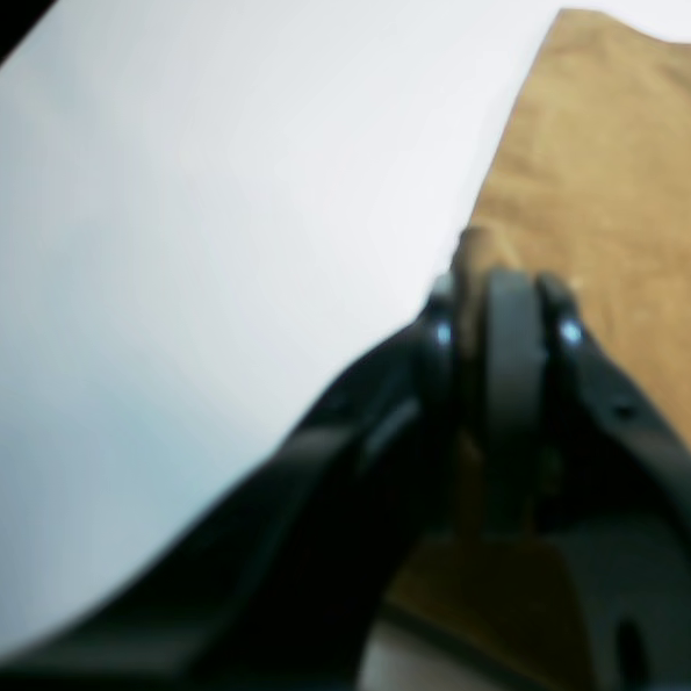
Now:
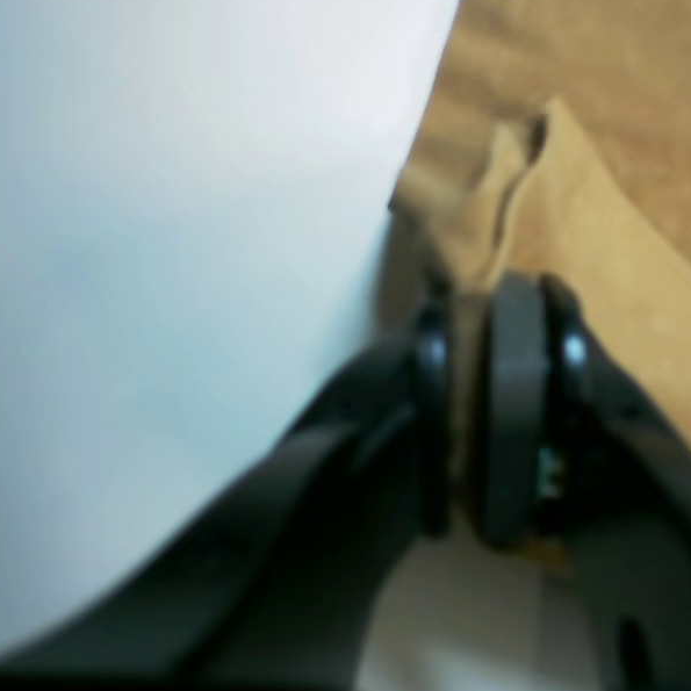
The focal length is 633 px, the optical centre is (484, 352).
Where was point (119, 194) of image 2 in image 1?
[169, 363]
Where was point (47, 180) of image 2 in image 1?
[111, 354]
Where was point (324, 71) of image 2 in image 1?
[347, 267]
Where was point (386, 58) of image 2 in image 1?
[396, 257]
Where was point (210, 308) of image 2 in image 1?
[235, 455]
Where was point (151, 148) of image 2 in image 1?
[201, 327]
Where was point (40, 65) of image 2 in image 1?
[121, 269]
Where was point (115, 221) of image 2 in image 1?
[163, 384]
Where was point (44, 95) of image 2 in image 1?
[121, 291]
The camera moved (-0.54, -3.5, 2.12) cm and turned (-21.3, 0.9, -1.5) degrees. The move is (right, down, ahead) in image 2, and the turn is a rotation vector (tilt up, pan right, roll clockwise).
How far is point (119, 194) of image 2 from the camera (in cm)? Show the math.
Same point in image 1: (169, 363)
Lens distortion: small
Without the rotation = (169, 363) rotated by (21.3, -0.9, 1.5) degrees = (137, 107)
Shift in y = 107 - 194 = -87 px
Pixels from centre = 107 - 352 = -245 px
Depth = (focal length · move down - pixels from centre · move ahead) / shift = (633 · (-3.5) - (-245) · 2.12) / (-87) = (-2215.5 - (-519.4)) / (-87) = -1696.1 / (-87) = 19.5 cm
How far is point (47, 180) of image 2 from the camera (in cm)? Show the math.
Same point in image 1: (111, 354)
Lens distortion: small
Without the rotation = (111, 354) rotated by (21.3, -0.9, 1.5) degrees = (72, 95)
Shift in y = 95 - 180 = -85 px
Pixels from centre = 95 - 352 = -257 px
Depth = (focal length · move down - pixels from centre · move ahead) / shift = (633 · (-3.5) - (-257) · 2.12) / (-85) = (-2215.5 - (-544.84)) / (-85) = -1670.66 / (-85) = 19.7 cm
